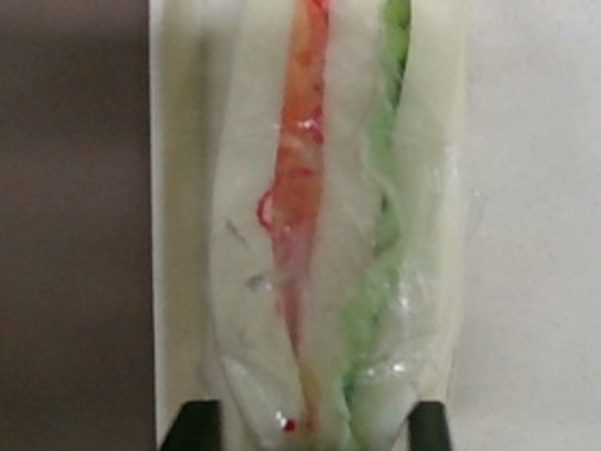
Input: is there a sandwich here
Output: Yep
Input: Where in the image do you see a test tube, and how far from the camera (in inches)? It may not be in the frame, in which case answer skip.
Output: skip
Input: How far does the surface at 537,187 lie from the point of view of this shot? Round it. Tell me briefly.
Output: Along the camera's viewing axis, the surface at 537,187 is 9 inches out.
